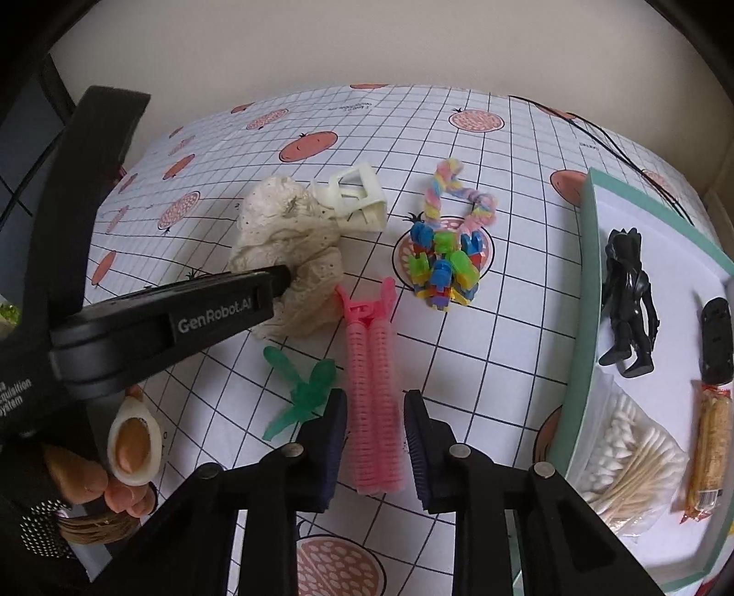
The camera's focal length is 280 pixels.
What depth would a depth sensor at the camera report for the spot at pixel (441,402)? 13.7 cm
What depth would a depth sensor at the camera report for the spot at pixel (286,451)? 7.6 cm
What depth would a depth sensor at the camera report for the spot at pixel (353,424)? 12.3 cm
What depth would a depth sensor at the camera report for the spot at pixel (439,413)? 13.5 cm
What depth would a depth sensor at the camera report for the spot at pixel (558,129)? 22.7 cm
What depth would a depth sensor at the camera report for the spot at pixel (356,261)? 18.2 cm
